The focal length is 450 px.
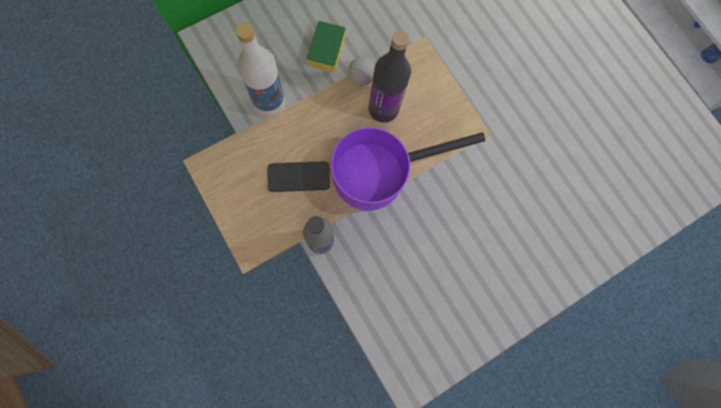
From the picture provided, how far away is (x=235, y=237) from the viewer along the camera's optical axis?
1012mm

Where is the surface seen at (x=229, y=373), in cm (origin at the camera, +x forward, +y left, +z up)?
(164.0, 47.6, -61.8)

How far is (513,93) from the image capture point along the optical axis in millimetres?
1123

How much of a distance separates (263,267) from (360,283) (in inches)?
32.00

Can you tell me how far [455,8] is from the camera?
116.5 centimetres

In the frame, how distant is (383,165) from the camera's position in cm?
106.1

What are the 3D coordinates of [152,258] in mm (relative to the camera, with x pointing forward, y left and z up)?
(1712, 791, -209)

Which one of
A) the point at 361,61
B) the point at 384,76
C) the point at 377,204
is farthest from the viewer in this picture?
the point at 361,61

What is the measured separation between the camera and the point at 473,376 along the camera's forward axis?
1.68 meters

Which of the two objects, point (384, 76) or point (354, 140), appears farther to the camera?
point (354, 140)

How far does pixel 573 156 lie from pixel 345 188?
1.840 ft

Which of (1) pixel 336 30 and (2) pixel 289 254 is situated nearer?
(1) pixel 336 30

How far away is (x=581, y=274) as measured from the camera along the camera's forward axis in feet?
3.40

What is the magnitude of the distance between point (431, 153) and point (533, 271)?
36.4 centimetres

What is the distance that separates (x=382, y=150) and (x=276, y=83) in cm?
28.7

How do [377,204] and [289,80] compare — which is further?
[289,80]

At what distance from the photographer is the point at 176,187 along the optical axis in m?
1.77

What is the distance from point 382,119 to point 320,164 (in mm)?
183

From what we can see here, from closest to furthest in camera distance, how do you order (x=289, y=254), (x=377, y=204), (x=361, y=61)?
(x=377, y=204) < (x=361, y=61) < (x=289, y=254)

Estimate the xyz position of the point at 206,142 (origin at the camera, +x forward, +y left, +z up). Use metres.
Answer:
(1.819, 0.624, 0.249)

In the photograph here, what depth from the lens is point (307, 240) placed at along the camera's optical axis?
87.2 cm

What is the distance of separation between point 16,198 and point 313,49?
142.2 centimetres

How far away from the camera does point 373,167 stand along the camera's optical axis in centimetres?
105.9
